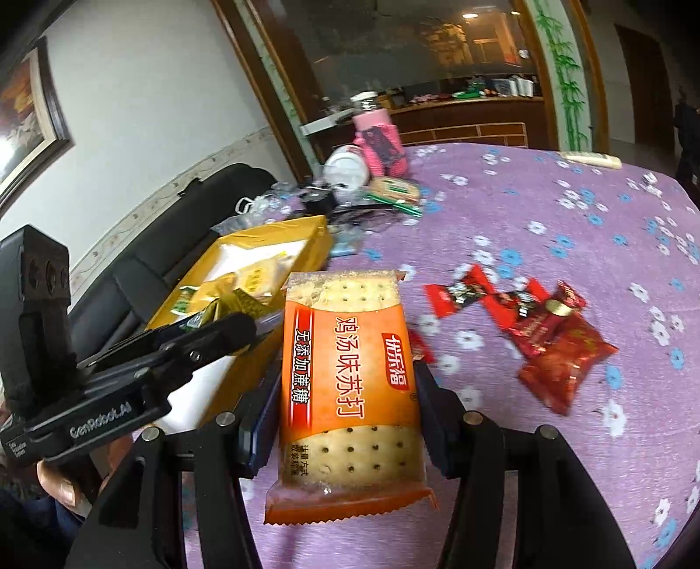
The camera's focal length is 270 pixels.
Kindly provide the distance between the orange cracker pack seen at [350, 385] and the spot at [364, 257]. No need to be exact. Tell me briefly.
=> 24 centimetres or so.
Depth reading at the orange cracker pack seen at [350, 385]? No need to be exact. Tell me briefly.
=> Close to 10 centimetres.
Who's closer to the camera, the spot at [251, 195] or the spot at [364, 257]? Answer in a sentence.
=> The spot at [364, 257] is nearer.
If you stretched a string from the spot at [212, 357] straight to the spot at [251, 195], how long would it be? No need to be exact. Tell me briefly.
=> Close to 141 centimetres.
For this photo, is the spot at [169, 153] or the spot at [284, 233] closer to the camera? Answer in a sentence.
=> Pretty sure it's the spot at [284, 233].
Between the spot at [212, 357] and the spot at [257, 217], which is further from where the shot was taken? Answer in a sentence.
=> The spot at [257, 217] is further.
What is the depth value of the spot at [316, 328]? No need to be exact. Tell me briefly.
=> 12 centimetres.
